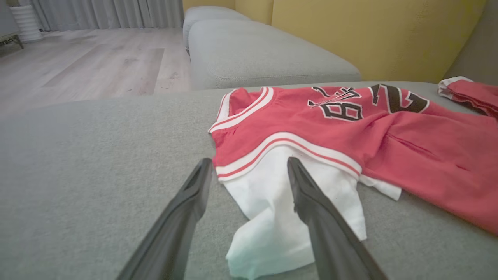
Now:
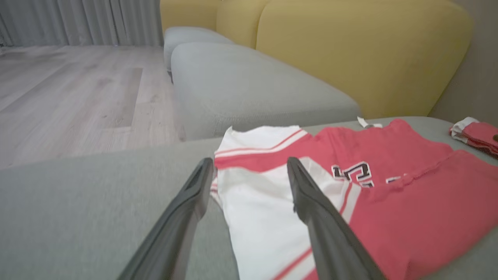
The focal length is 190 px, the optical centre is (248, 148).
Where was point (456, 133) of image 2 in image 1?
[442, 90]
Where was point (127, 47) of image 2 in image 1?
[150, 29]
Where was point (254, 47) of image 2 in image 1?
[269, 23]
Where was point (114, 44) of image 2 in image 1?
[139, 27]
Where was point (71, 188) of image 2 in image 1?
[95, 108]
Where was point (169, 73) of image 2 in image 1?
[188, 51]
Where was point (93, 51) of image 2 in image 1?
[121, 34]
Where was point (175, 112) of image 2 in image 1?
[192, 87]
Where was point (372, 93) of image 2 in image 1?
[376, 61]
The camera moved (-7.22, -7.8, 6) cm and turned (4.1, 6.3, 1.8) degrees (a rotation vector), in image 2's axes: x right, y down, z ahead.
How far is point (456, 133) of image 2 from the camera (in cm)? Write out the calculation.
Same point in image 1: (442, 90)
Lens distortion: too large to triangulate
Depth by eye: about 38.2 cm
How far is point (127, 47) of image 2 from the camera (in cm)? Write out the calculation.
Same point in image 1: (150, 29)
Lens distortion: small
Corrected for the turn = (150, 29) rotated by (-4.1, -6.3, -1.8) degrees = (123, 44)
Disparity in x = 123 - 127 = -4 px, too small to triangulate
Depth by eye: about 264.9 cm
